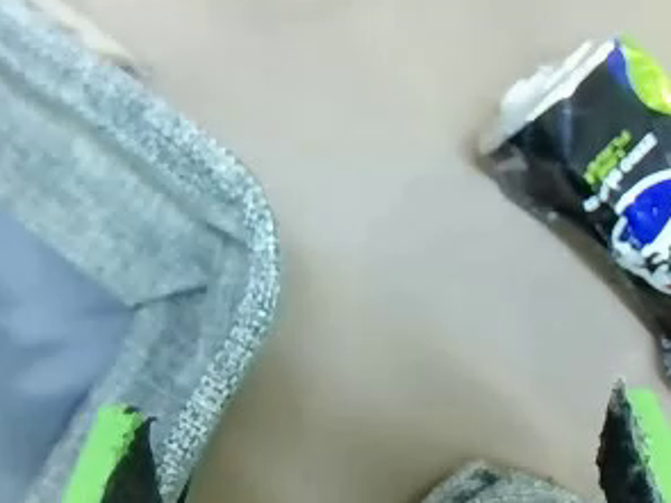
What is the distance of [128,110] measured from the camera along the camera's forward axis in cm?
17.9

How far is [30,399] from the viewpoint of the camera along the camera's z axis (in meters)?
0.248

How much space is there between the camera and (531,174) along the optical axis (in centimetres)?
24.4

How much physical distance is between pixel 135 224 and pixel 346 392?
0.086m

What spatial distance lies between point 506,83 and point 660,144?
0.065 metres

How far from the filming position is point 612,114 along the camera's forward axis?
231 millimetres

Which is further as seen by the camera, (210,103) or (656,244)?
(210,103)

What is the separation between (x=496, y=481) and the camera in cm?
26.0

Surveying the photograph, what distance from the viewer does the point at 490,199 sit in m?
0.277

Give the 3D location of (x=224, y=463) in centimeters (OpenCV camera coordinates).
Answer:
(-3.6, 6.8, 26.1)

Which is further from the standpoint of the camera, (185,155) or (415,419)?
(415,419)

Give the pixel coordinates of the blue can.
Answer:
(669, 224)

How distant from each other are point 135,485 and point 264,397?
141 millimetres

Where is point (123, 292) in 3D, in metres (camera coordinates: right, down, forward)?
(-0.065, 0.013, 0.249)

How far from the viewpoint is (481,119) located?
11.01 inches

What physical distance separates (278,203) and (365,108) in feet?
0.142

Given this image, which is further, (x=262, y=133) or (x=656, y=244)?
(x=262, y=133)

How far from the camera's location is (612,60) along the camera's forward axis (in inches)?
8.96
